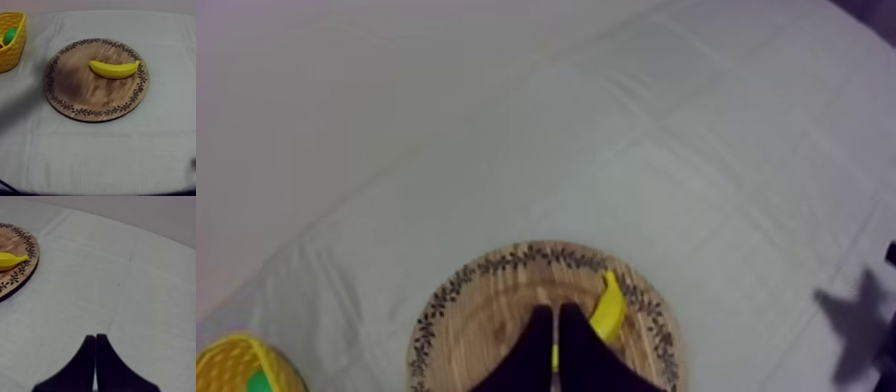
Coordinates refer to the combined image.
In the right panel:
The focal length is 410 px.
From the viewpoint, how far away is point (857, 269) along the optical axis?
0.448 meters

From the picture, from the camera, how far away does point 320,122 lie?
43.4cm

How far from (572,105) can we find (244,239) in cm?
54.4

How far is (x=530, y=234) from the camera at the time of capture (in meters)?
0.542

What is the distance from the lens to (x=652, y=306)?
0.470 m

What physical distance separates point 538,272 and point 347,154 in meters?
0.300

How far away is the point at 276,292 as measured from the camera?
516 mm

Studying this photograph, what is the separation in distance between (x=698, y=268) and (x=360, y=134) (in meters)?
0.477

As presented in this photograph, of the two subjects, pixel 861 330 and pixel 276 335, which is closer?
pixel 861 330

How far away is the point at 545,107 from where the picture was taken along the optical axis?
644 mm

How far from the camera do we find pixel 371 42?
419 millimetres

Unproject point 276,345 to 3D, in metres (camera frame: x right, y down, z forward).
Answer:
(-0.406, 0.220, 0.480)

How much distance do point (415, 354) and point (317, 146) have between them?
11.43 inches

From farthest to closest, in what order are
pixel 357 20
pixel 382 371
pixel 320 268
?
pixel 320 268
pixel 382 371
pixel 357 20

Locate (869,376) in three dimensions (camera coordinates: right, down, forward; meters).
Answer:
(0.442, 0.240, 0.376)

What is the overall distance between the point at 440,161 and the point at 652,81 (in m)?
0.370

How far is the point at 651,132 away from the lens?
59.7 centimetres

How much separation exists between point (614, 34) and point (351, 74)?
1.539ft

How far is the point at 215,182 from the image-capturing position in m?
0.360

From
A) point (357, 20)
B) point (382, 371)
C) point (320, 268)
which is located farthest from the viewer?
point (320, 268)

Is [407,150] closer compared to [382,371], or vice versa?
[382,371]

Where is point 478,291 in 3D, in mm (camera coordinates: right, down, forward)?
(-84, 115, 493)

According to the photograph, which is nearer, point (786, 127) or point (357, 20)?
point (357, 20)
